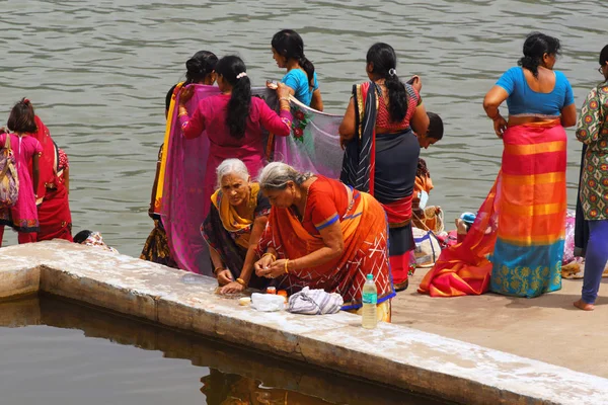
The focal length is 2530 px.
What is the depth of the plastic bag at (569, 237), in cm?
1768.7
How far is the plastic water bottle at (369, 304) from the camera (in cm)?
1359.4
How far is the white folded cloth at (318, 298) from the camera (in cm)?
1417.2
